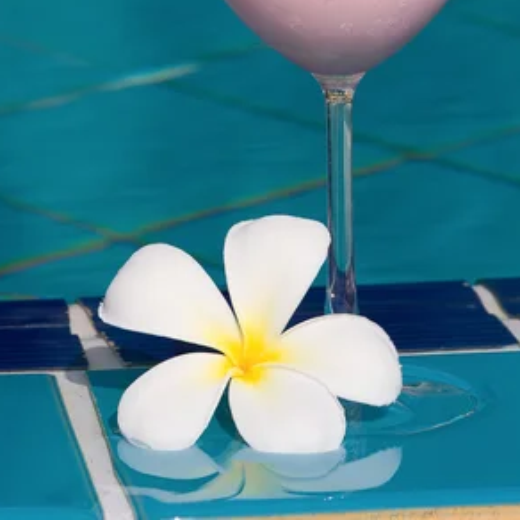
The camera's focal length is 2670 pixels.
Is the white frangipani flower less than 40 cm away from where the picture was taken? (Y/N)
=> N
Is the separation between the spot at [111, 15] and the camera under 54 cm? (Y/N)
=> N
How far away does the spot at [490, 175] sit from the point where this was shot?
=> In this image, the depth of the spot at [490, 175] is roughly 88.3 cm.
I want to know how far the spot at [91, 351] is from the camera.
=> From the look of it, the spot at [91, 351] is 79.9 cm from the camera.
